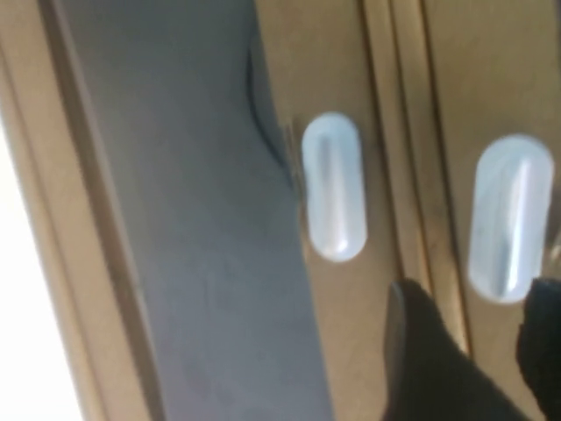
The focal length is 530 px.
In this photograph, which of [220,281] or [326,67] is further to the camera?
[220,281]

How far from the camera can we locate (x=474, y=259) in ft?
0.426

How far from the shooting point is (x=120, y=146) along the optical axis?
177 mm

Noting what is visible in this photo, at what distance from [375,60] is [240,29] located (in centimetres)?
4.3

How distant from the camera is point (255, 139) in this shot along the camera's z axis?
157mm

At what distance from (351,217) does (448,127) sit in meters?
0.032

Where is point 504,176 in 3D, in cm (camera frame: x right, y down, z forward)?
(5.2, -0.9, 11.9)

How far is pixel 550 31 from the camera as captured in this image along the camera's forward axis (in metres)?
0.113

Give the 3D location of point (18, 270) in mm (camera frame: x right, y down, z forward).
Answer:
(-95, 20, 199)

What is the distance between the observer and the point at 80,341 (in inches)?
8.18

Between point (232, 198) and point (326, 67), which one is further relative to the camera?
point (232, 198)

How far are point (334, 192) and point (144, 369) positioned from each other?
0.110 m

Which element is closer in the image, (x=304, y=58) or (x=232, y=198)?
(x=304, y=58)

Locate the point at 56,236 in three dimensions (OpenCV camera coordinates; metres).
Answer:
(-0.080, 0.007, 0.197)

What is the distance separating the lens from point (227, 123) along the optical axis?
160 millimetres

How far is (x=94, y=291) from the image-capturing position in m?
0.198

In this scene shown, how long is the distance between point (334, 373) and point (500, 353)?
47mm

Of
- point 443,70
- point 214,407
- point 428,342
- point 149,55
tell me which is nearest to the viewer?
point 428,342

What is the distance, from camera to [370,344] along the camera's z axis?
15.0 centimetres

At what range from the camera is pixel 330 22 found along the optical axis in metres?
0.130

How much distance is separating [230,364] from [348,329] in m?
0.052

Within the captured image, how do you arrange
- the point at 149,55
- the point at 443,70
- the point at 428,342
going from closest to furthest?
the point at 428,342, the point at 443,70, the point at 149,55
